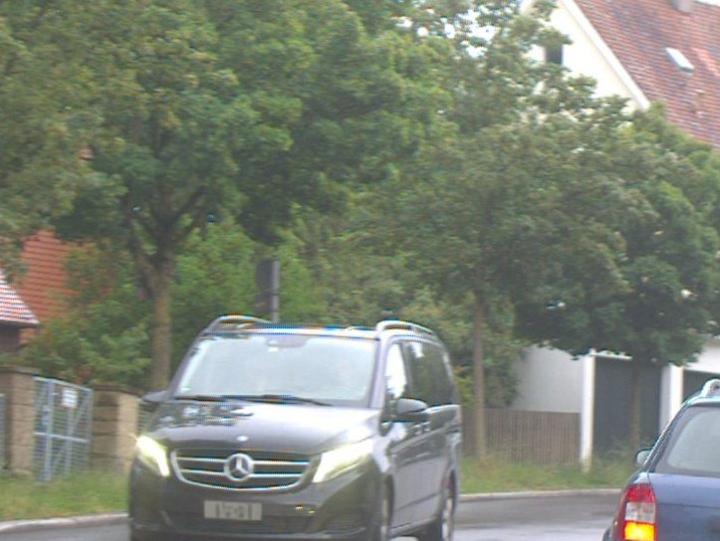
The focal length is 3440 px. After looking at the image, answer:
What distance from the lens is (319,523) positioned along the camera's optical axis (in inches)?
977

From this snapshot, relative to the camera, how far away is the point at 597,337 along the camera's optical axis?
5346 centimetres

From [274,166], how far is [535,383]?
24578mm

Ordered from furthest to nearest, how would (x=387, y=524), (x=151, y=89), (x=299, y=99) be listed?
1. (x=299, y=99)
2. (x=151, y=89)
3. (x=387, y=524)

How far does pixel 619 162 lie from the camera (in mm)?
49776

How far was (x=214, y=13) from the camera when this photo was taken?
120 feet

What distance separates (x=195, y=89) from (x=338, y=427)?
9432mm

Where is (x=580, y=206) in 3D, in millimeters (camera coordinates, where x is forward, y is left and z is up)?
(49383, -3151, 907)

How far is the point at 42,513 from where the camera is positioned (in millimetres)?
31038

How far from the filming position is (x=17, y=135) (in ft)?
120

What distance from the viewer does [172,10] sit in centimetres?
3326

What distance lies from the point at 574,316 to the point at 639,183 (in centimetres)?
661

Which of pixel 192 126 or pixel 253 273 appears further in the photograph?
pixel 253 273

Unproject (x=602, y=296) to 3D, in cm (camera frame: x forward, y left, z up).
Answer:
(5335, -373, -39)

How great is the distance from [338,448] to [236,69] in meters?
13.4

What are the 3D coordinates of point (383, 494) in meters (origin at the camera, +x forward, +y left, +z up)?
(24.97, -0.17, -1.61)

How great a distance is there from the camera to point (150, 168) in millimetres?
36203

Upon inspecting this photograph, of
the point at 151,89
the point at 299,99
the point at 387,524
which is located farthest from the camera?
the point at 299,99

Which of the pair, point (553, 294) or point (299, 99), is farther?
point (553, 294)

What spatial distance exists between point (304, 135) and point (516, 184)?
41.5 feet

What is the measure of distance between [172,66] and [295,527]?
1028 centimetres

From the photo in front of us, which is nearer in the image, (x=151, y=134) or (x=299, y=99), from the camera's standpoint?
(x=151, y=134)

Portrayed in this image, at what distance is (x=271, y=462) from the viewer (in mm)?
24733
